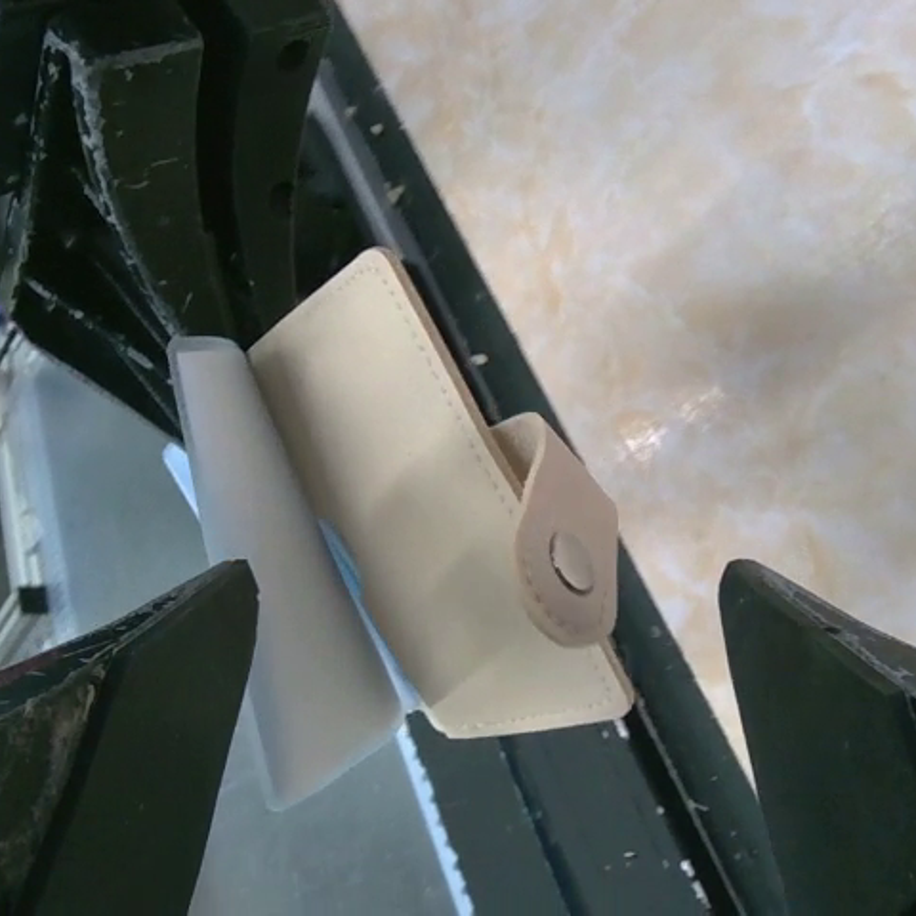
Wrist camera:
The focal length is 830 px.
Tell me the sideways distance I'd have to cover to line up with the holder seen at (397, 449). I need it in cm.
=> Roughly 1.9 cm to the left for the holder seen at (397, 449).
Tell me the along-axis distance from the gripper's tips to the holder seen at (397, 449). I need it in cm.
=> 3.2 cm.
